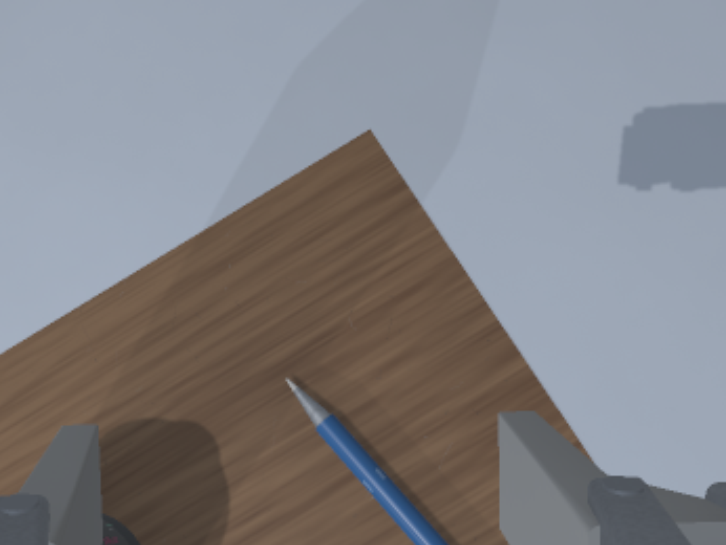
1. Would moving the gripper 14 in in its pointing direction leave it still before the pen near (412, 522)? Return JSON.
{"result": false}
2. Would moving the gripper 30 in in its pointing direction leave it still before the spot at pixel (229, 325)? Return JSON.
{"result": false}
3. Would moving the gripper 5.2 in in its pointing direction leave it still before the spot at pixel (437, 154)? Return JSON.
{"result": true}
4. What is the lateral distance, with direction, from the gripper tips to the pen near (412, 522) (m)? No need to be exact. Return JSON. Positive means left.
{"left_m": -0.06}
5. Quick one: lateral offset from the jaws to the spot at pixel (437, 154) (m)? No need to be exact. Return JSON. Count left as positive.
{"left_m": -0.09}
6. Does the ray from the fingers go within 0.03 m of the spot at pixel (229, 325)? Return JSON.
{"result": false}
